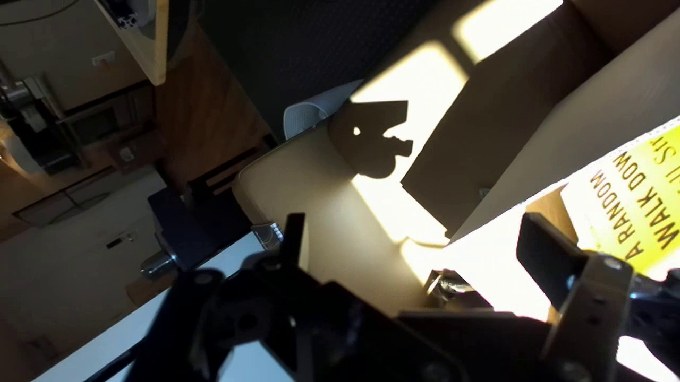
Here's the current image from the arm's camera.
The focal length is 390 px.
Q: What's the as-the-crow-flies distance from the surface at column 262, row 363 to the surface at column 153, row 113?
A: 3.261 meters
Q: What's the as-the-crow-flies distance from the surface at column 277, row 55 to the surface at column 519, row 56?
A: 1.460 meters
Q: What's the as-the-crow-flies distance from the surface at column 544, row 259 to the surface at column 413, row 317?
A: 0.071 meters
